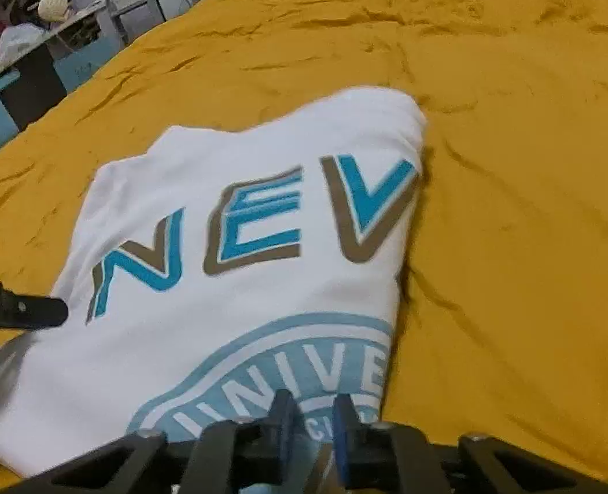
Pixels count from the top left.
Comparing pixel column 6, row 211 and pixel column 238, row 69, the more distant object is pixel column 238, row 69.
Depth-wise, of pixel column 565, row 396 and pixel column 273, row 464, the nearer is pixel column 273, row 464.
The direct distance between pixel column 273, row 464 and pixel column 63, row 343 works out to 161 mm.
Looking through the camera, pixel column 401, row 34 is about 557 mm away.
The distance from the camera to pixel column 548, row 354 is 152 mm.
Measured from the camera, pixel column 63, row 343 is 194 mm away.
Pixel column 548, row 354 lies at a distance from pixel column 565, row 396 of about 20 mm.
